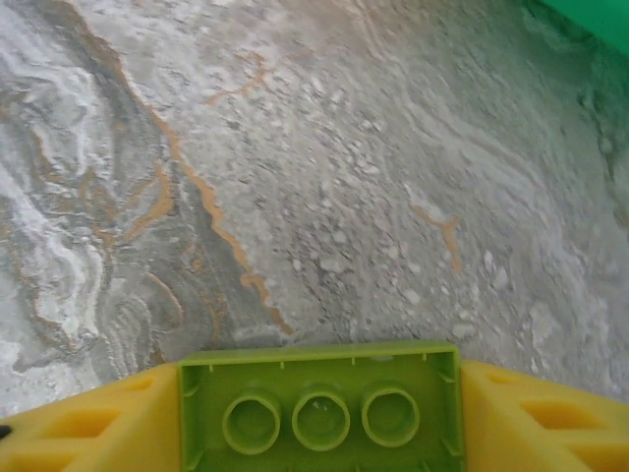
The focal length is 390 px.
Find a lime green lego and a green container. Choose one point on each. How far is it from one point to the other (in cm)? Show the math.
Lime green lego: pixel (374, 407), depth ≈ 8.8 cm
Green container: pixel (603, 19), depth ≈ 7.5 cm
Gap across the image ≈ 9.3 cm
Depth gap = 8.8 − 7.5 = 1.3 cm
Straight-line distance = √(gap across the image² + depth gap²) = √(9.3² + 1.3²) = 9.4 cm
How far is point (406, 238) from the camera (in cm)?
10.2
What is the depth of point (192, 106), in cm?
10.4
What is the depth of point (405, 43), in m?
0.105
